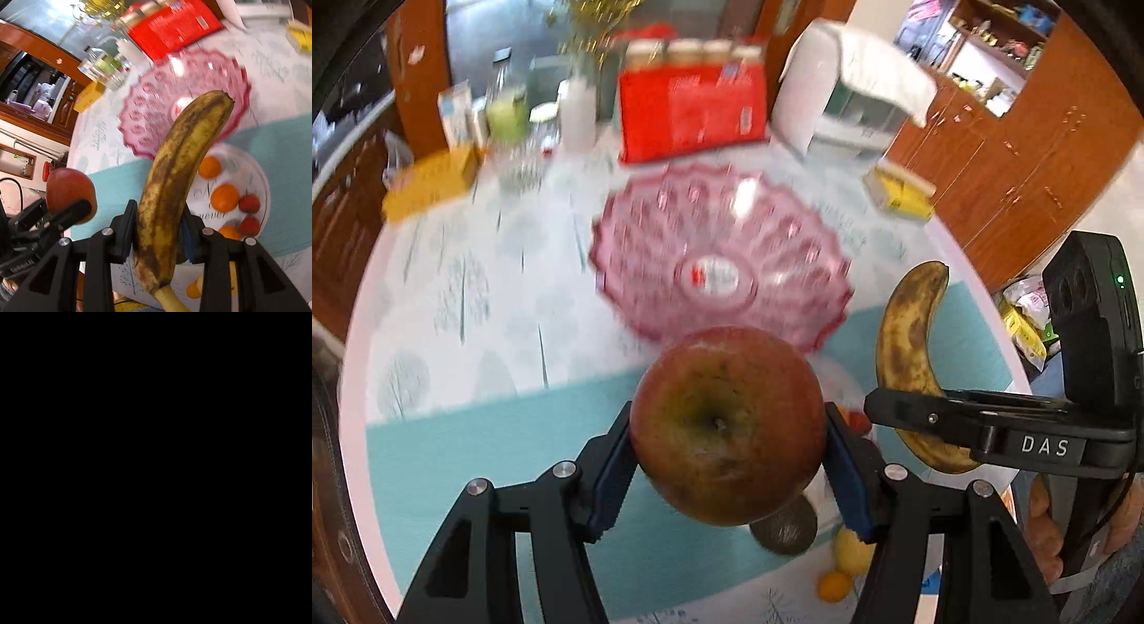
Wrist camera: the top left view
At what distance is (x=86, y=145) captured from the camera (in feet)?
1.682

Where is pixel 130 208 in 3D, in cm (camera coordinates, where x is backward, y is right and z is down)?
(-10.3, -1.9, 3.9)

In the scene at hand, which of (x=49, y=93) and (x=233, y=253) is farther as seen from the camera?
(x=49, y=93)

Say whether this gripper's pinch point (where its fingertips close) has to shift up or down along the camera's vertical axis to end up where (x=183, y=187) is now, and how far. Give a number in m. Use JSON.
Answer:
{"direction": "up", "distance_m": 0.024}

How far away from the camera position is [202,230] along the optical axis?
78mm

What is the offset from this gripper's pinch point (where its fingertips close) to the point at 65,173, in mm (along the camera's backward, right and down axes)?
(-6, -97, -27)

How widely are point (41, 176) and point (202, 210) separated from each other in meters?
1.684

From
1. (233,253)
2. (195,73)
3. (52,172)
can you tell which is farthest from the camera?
(195,73)

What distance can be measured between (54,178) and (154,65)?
1.103 ft

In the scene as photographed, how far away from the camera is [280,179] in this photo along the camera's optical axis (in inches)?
6.70

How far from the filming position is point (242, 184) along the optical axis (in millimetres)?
206

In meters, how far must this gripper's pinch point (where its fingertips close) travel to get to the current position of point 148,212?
0.040

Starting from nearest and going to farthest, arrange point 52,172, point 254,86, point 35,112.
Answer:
point 52,172 → point 254,86 → point 35,112

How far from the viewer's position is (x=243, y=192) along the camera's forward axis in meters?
0.201

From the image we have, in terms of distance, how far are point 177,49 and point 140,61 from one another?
6.98 inches

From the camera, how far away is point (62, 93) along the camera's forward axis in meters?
1.301

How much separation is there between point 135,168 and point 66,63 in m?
0.671

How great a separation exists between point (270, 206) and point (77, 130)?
72.9cm

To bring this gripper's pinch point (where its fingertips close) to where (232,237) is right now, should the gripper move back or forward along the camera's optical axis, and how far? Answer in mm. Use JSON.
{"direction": "forward", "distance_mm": 34}

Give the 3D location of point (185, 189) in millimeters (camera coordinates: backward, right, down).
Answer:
(-94, 19, 22)

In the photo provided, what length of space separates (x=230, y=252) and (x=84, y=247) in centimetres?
8.3

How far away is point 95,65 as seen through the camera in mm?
505

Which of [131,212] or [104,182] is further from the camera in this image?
[104,182]

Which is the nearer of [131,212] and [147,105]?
[131,212]

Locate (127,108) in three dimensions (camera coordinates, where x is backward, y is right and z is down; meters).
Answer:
(-0.329, -0.067, -0.112)

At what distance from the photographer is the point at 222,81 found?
246mm

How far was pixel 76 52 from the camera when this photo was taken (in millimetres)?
506
